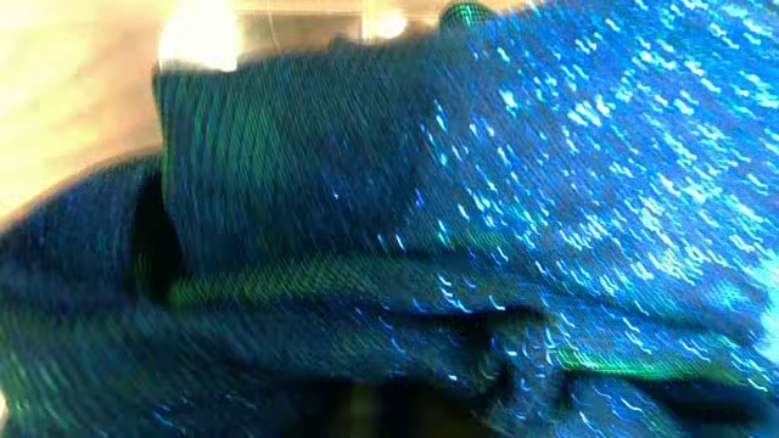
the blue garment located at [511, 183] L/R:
Right.
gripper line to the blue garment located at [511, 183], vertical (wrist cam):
Up by 4.2 cm.
